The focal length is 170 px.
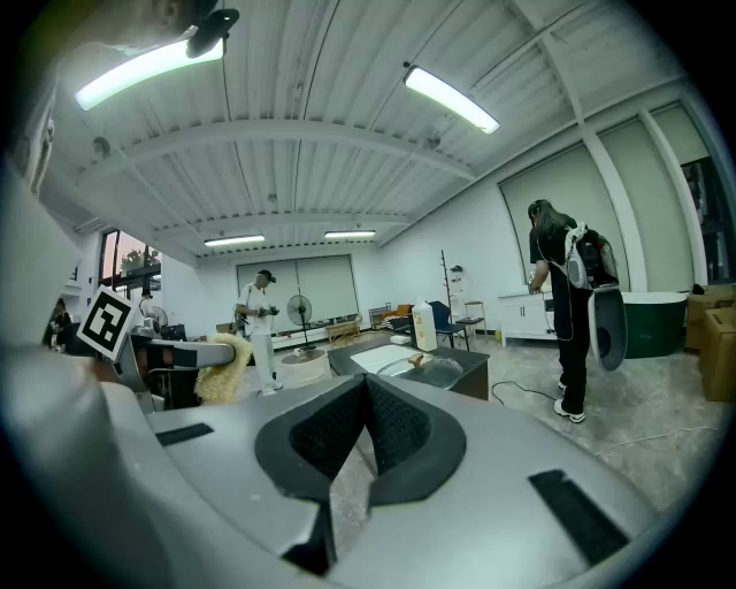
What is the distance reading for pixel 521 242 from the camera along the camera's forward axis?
2198 millimetres

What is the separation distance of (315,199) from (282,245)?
7.737ft

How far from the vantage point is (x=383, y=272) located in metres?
5.796

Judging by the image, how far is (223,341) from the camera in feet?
0.614

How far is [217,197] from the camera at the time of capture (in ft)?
6.579

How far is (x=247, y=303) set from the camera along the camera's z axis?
214.7 centimetres

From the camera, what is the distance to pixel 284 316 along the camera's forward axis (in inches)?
183.74

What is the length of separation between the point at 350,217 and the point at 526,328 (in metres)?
3.655

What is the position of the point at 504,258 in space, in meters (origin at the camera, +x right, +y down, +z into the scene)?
(2.302, -0.547, 2.454)

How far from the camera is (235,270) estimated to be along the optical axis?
13.863 feet

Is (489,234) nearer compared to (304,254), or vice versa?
(489,234)

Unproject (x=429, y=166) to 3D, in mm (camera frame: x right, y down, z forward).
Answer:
(994, -1984, 2336)

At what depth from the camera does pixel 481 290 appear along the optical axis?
9.444ft

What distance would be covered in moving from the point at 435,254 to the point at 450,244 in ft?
1.534

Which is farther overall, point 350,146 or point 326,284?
point 326,284

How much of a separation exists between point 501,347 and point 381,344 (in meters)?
2.179

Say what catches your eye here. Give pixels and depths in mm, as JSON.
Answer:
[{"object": "lid", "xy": [422, 369], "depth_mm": 616}]

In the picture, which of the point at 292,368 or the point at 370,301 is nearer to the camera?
the point at 292,368
